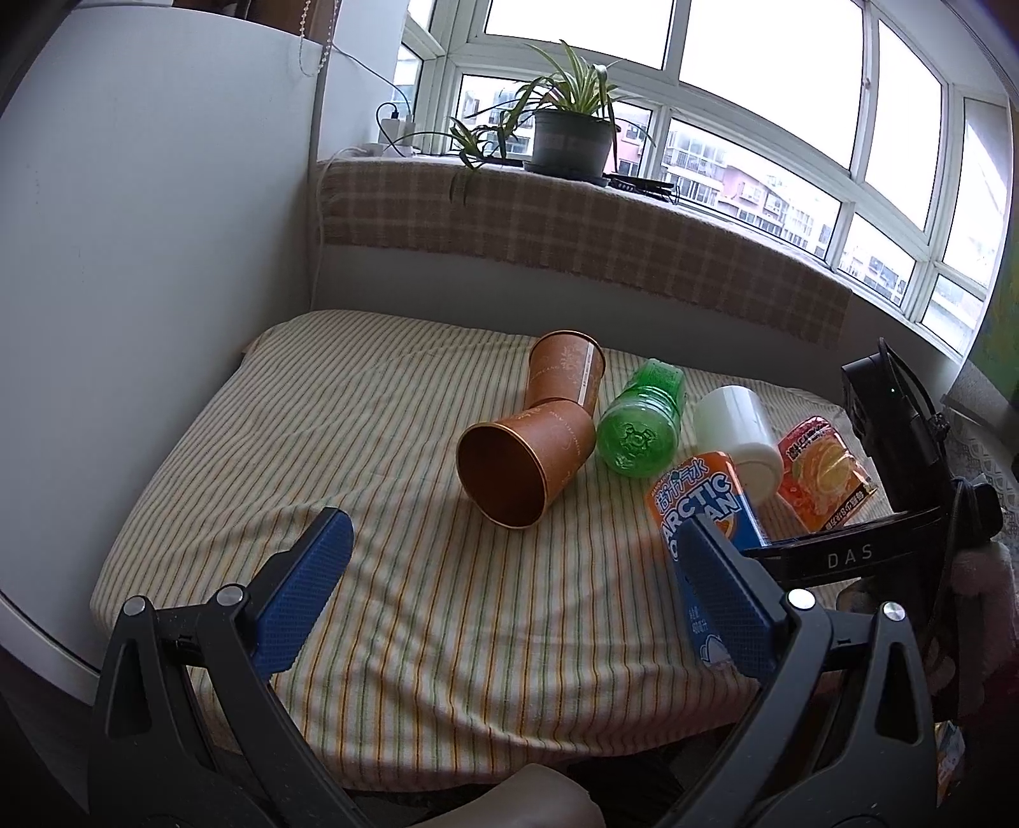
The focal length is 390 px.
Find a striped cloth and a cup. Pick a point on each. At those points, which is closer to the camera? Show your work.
Striped cloth: pixel (469, 651), depth ≈ 18.0 cm
Cup: pixel (567, 360), depth ≈ 32.6 cm
Comparison: 18.0 < 32.6
Closer to the camera: striped cloth
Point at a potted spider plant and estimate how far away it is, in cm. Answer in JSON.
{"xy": [574, 116], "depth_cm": 48.8}
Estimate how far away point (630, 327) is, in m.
0.585
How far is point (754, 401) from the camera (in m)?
0.308
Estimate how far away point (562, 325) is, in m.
0.588
